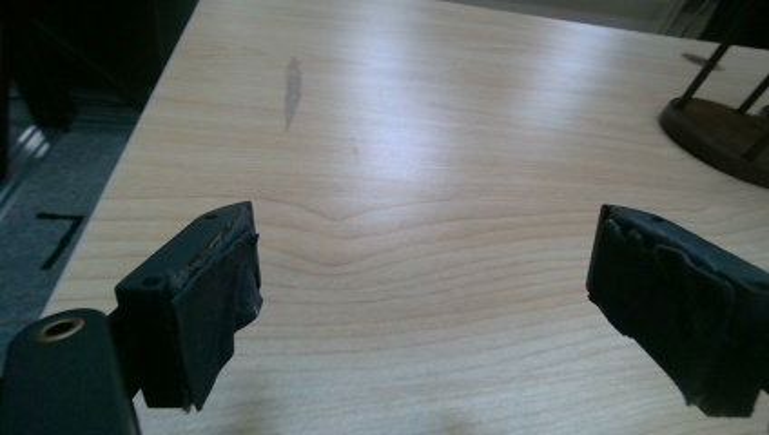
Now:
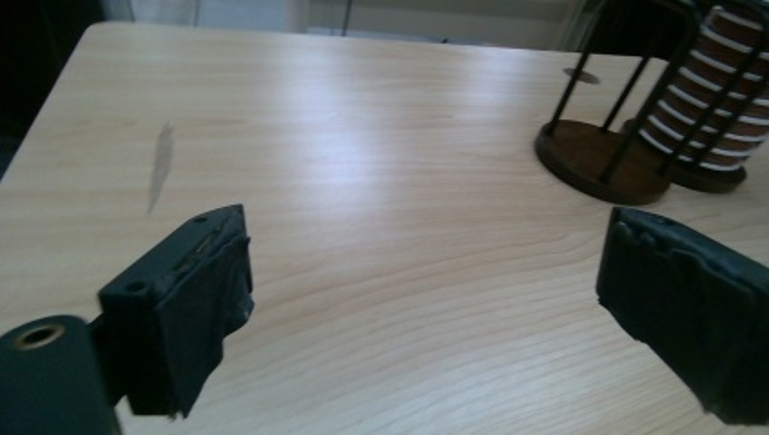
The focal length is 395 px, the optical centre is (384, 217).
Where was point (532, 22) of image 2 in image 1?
[621, 21]
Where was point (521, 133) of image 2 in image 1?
[642, 107]
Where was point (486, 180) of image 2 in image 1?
[612, 145]
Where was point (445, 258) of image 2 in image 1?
[579, 209]
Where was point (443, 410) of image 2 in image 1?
[597, 349]
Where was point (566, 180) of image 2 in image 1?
[700, 156]
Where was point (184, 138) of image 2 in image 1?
[310, 71]
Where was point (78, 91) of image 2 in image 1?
[213, 22]
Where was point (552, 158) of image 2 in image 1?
[685, 132]
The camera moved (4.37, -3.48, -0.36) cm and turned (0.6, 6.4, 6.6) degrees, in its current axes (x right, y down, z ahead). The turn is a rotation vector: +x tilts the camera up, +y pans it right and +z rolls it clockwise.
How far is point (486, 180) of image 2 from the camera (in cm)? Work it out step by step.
Same point in image 1: (612, 145)
Lens distortion: small
Without the rotation = (612, 145) rotated by (-0.6, -6.4, -6.6) degrees = (547, 131)
Parallax in x = 547 − 486 = 61 px
Pixels from centre = 547 − 384 = 163 px
Depth = (focal length × move right − pixels from centre × move ahead) ÷ parallax = (395 × 4.37 − 163 × (-0.36)) ÷ 61 = (1726.15 − (-58.68)) ÷ 61 = 1784.83 ÷ 61 = 29.3 cm
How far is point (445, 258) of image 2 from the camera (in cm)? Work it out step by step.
Same point in image 1: (579, 209)
Lens distortion: small
Without the rotation = (579, 209) rotated by (-0.6, -6.4, -6.6) degrees = (525, 195)
Parallax in x = 525 − 445 = 80 px
Pixels from centre = 525 − 384 = 141 px
Depth = (focal length × move right − pixels from centre × move ahead) ÷ parallax = (395 × 4.37 − 141 × (-0.36)) ÷ 80 = (1726.15 − (-50.76)) ÷ 80 = 1776.91 ÷ 80 = 22.2 cm
